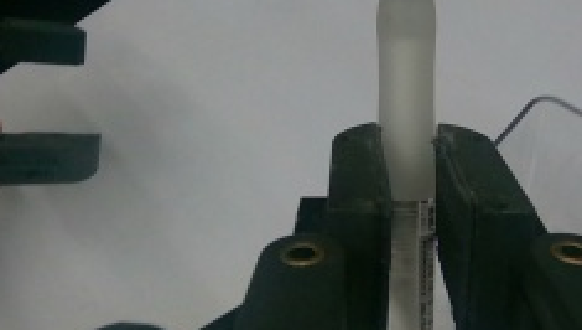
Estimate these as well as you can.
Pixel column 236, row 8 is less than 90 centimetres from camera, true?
Yes
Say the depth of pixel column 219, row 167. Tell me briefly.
Close to 33 centimetres.
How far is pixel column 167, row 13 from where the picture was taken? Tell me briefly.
41 centimetres.
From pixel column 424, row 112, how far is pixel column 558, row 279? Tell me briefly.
Around 4 centimetres.
